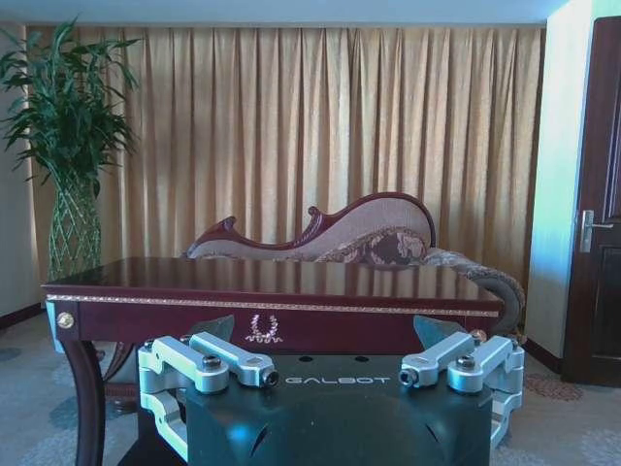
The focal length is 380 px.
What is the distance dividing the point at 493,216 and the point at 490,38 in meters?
1.398

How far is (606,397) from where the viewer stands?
201.3 cm

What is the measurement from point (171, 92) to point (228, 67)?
50.9 centimetres

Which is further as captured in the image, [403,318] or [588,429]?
[588,429]

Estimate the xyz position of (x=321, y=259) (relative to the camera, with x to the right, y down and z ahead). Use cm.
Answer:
(9.4, 14.8, 233.6)

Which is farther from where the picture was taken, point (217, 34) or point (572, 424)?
point (217, 34)

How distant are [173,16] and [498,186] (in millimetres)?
2779

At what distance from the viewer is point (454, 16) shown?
262.6 centimetres

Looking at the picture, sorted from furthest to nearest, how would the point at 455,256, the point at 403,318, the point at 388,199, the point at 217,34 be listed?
the point at 217,34 > the point at 388,199 > the point at 455,256 > the point at 403,318

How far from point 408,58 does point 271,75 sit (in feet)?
3.575

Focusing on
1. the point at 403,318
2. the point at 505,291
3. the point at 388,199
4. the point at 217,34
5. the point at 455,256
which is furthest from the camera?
the point at 217,34

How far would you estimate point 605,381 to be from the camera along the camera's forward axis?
2122 mm

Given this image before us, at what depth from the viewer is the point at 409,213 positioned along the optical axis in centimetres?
249.5

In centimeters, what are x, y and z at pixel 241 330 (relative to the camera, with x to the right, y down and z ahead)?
(-17.0, 24.7, 98.8)

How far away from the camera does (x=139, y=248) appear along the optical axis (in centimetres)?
318.6

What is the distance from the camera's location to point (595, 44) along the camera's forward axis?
2.038 meters

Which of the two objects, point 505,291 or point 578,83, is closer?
point 505,291

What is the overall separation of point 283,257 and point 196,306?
150.5cm

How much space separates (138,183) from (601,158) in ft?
10.518

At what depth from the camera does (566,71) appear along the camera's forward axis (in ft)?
7.548

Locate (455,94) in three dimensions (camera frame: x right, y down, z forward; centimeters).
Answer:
(118.2, -111.6, 299.6)

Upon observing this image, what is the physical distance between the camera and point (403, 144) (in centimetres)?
306.2

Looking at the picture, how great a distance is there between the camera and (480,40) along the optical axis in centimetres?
295.2
